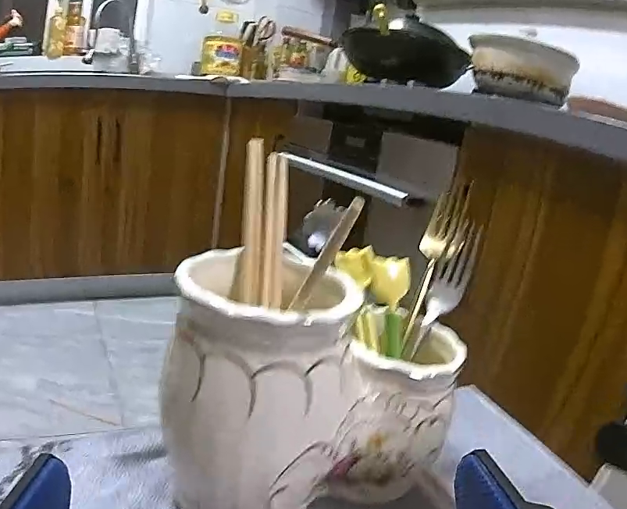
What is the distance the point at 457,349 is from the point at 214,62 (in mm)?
1812

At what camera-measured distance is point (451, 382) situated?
0.249 m

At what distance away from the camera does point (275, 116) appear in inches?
51.70

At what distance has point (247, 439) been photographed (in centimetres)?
18.8

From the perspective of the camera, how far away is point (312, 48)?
74.41 inches

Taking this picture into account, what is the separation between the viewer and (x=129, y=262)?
1612 mm

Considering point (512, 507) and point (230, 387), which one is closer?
point (512, 507)

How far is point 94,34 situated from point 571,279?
6.351 ft

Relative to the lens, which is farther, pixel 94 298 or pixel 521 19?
pixel 94 298

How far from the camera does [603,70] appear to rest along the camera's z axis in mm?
1002

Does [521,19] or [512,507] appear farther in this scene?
[521,19]

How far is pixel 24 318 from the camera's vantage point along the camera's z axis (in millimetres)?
1373

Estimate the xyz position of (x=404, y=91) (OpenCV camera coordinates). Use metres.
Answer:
(0.163, -0.287, 0.801)

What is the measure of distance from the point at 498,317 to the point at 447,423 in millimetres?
453

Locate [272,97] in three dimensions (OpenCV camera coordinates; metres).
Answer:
(-0.106, -0.450, 1.323)

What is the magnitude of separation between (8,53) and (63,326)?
4.080 feet

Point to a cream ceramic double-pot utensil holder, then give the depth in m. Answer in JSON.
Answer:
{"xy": [265, 409], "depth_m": 0.187}

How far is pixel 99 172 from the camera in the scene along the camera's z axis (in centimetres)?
146.0
